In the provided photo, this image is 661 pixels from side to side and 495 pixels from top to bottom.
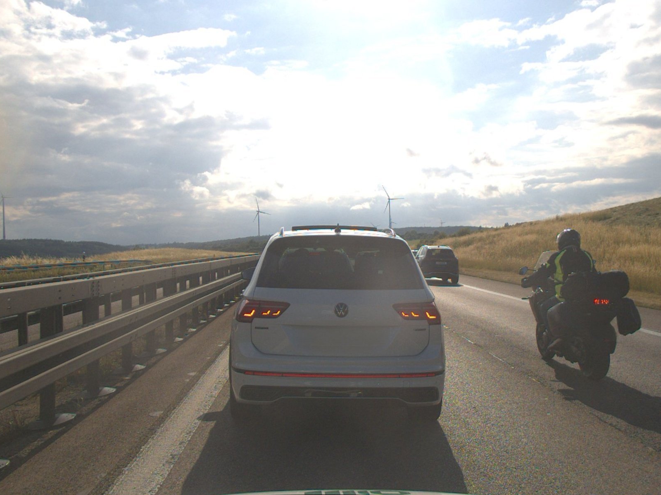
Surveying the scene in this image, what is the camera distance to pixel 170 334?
1151 cm

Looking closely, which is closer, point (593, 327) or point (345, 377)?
point (345, 377)

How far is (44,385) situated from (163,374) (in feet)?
10.6

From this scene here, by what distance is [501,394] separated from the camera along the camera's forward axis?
6.99 meters

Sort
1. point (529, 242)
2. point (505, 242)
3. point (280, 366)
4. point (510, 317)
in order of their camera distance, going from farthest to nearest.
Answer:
point (505, 242)
point (529, 242)
point (510, 317)
point (280, 366)

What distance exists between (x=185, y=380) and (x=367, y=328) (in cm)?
316

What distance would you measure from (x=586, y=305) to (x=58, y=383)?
18.8ft

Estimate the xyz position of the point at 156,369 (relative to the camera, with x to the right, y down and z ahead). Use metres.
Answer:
(-2.22, 1.49, 8.52)

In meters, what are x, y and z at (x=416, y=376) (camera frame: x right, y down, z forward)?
(0.65, 0.93, 5.04)

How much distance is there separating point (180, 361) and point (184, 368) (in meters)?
0.62

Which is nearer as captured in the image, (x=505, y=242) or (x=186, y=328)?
(x=186, y=328)

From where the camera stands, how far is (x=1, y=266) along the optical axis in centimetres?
3650

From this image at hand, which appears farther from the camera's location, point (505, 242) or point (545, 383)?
point (505, 242)

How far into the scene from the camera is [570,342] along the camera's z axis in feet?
26.5

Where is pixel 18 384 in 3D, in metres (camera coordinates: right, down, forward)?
(-2.17, 0.91, 4.61)

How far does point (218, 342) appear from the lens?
10.5m

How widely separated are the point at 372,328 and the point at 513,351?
5531mm

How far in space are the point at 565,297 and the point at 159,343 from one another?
6.50 metres

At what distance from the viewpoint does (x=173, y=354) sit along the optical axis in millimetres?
9724

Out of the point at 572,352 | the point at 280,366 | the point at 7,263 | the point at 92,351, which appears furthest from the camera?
the point at 7,263

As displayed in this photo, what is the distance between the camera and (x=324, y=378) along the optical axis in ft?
16.4

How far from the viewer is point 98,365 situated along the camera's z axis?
7.31m

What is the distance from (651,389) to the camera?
7280mm
